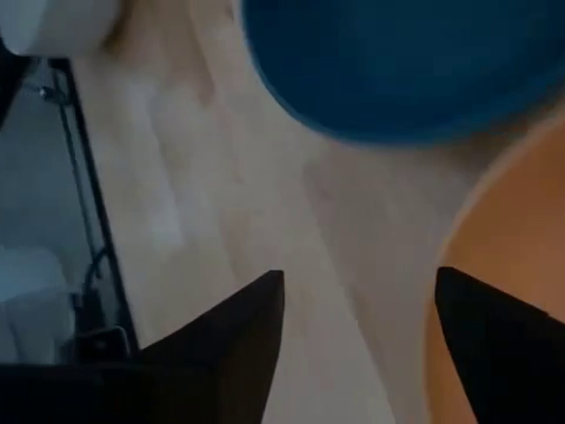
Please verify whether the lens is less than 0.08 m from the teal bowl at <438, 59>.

no

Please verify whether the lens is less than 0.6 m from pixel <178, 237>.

yes

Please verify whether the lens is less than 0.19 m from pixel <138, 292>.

no

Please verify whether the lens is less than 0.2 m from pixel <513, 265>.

yes

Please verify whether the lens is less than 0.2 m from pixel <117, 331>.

no

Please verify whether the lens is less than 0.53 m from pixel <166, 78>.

yes

